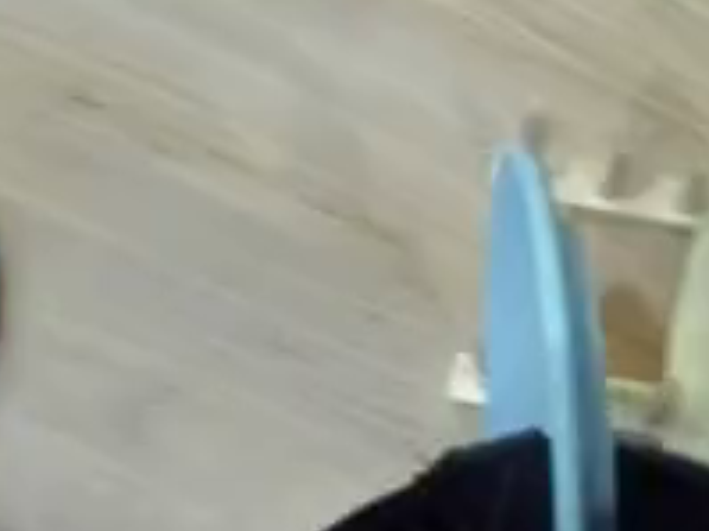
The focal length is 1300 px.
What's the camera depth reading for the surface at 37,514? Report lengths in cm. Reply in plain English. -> The photo places the surface at 37,514 at a depth of 43 cm.
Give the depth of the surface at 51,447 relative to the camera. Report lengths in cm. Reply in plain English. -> The surface at 51,447 is at a depth of 43 cm.
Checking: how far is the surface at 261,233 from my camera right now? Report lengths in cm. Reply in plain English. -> The surface at 261,233 is at a depth of 44 cm.
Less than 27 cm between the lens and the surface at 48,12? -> no
